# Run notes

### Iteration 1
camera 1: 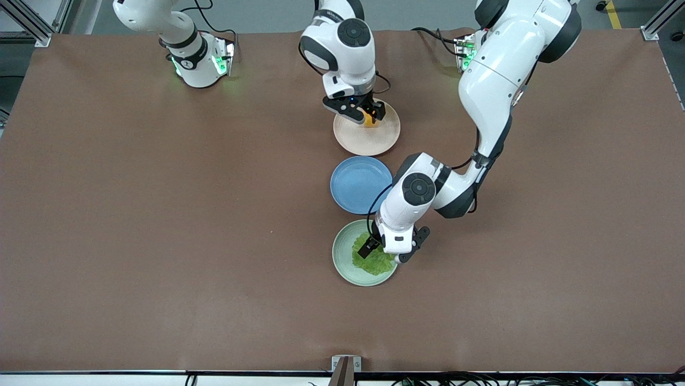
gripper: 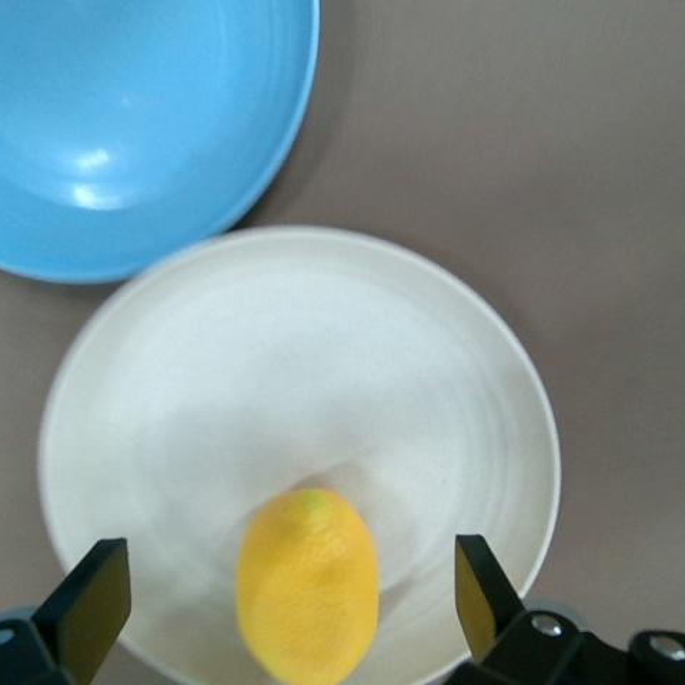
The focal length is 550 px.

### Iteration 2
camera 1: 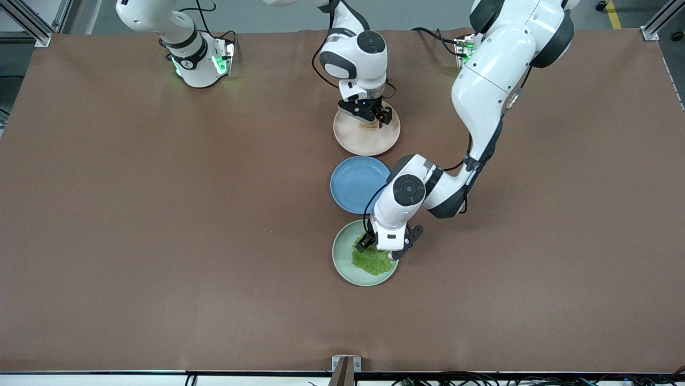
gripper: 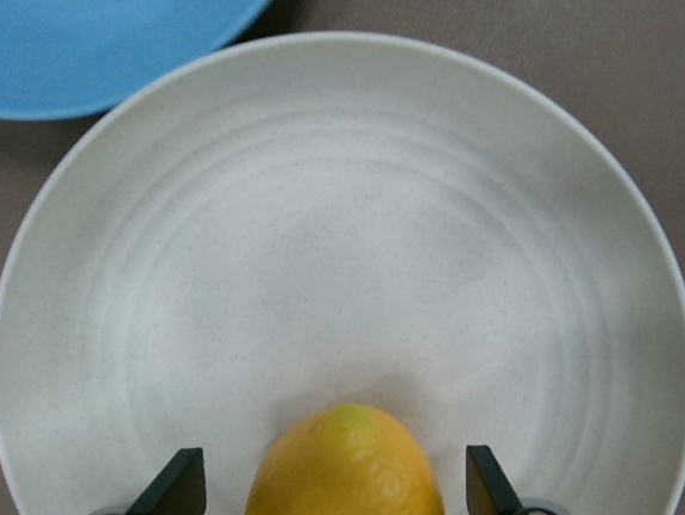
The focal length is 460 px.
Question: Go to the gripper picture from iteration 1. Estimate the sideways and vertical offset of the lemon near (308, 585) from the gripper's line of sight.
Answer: 0.3 cm right, 3.9 cm down

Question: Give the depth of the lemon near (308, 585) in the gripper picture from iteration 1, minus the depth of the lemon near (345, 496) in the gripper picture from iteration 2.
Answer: 8.9 cm

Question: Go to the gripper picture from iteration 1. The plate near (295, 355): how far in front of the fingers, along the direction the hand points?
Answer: 9.8 cm

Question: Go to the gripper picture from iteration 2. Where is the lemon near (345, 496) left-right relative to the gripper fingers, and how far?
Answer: 0.5 cm right

